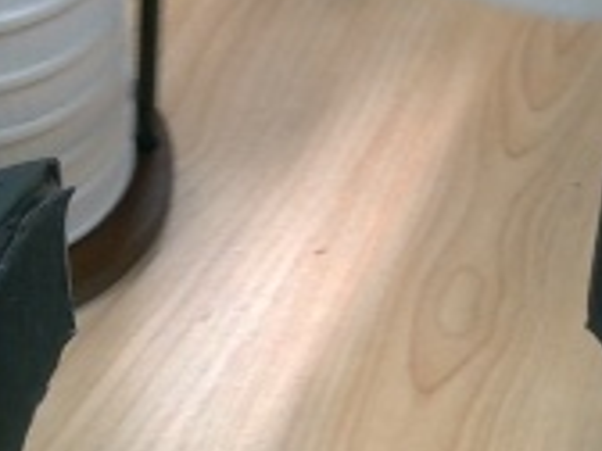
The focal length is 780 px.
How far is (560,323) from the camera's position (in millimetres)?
227

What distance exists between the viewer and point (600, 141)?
279mm

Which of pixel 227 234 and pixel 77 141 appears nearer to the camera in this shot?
pixel 77 141

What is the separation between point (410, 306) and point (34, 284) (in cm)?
15.1

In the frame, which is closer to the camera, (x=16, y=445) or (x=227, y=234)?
(x=16, y=445)

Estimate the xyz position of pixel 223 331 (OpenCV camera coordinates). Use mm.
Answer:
(-21, 28, 209)

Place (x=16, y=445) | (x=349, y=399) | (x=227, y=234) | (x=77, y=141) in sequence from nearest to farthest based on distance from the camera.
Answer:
(x=16, y=445)
(x=77, y=141)
(x=349, y=399)
(x=227, y=234)

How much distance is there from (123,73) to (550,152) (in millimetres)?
154

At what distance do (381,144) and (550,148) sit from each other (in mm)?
60

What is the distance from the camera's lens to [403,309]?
8.72 inches

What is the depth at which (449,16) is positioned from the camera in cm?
31.5

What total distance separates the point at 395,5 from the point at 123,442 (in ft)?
0.680

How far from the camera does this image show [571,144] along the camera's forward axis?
0.905 feet

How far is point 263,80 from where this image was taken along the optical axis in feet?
0.903

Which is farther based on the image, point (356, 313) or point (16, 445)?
point (356, 313)

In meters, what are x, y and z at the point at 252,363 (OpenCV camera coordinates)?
(-0.013, 0.035, 0.205)

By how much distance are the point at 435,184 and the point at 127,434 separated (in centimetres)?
12.6

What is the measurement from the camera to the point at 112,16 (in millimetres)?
170

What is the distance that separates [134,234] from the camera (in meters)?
0.212

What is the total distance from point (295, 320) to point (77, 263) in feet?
0.199

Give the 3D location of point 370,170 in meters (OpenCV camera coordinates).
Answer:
(0.022, -0.018, 0.255)

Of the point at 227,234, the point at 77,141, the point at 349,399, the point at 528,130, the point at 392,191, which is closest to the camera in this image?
the point at 77,141

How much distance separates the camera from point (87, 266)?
203 millimetres
